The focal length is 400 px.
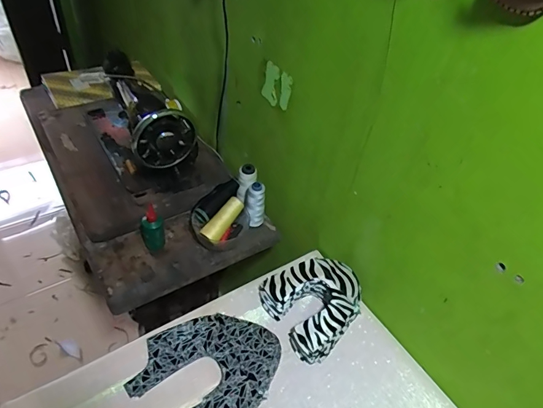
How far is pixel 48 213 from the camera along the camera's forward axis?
1.81 metres

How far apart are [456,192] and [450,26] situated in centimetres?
21.2

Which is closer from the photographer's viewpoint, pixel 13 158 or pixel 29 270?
pixel 29 270

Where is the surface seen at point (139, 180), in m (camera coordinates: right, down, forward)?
(-0.323, -0.058, 0.968)

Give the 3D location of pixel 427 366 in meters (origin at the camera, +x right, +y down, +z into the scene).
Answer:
(0.268, 0.280, 0.685)

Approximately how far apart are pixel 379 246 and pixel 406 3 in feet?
1.26

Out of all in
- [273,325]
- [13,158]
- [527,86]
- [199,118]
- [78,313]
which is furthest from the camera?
[13,158]

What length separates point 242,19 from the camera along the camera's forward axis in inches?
32.39

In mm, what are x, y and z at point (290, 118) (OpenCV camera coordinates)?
(41, -179, 832)

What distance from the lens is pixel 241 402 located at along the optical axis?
62.2 cm

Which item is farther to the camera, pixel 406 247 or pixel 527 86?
pixel 406 247

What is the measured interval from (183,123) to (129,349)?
46.9 cm

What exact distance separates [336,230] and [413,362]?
0.28 meters

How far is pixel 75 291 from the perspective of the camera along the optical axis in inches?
62.53

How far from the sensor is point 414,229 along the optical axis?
62.9cm

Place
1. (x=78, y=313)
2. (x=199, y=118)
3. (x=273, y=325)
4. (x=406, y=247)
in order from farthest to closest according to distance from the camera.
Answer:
(x=78, y=313) → (x=199, y=118) → (x=273, y=325) → (x=406, y=247)

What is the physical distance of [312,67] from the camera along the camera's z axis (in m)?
0.71

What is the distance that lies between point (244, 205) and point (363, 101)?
1.228 feet

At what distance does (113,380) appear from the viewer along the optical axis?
63.5 centimetres

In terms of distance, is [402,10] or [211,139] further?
[211,139]

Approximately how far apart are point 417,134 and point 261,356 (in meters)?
0.43

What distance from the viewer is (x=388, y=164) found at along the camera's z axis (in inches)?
24.38

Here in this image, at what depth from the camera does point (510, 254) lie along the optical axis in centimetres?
50.0
